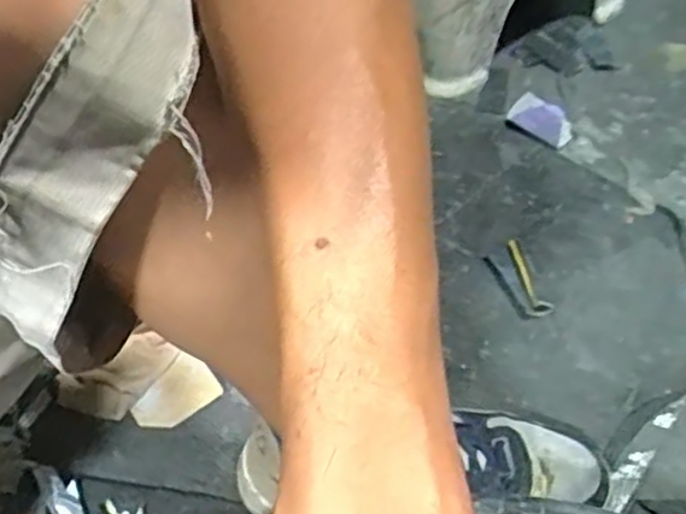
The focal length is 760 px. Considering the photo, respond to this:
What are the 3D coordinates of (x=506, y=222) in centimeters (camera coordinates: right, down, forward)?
(16.3, -3.5, 75.7)

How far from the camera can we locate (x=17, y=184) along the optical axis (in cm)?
24.2

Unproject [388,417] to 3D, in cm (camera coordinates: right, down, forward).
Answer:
(1.2, 4.2, 19.9)

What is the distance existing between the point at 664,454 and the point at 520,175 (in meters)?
0.301

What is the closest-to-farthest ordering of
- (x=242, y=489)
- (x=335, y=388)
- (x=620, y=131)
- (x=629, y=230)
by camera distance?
(x=335, y=388), (x=242, y=489), (x=629, y=230), (x=620, y=131)

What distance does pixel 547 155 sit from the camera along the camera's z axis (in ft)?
2.585

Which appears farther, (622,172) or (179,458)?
(622,172)

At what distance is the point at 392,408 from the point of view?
20.0cm

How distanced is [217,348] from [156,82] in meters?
0.173

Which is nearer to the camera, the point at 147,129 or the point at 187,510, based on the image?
the point at 147,129

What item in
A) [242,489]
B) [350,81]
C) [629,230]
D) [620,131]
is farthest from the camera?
[620,131]

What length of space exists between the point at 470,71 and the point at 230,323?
546 mm

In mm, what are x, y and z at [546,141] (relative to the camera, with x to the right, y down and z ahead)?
(213, -121, 798)

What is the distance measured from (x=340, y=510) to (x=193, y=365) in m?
0.468

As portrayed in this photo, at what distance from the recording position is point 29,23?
0.698ft

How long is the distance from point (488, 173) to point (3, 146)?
600 millimetres

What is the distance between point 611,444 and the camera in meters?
0.610

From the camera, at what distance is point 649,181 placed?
2.531 ft

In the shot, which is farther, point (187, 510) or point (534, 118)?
point (534, 118)

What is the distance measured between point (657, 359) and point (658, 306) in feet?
0.168

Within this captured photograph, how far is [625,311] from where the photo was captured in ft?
2.223

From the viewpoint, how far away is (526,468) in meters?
0.549

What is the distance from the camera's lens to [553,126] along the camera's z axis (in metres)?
0.796
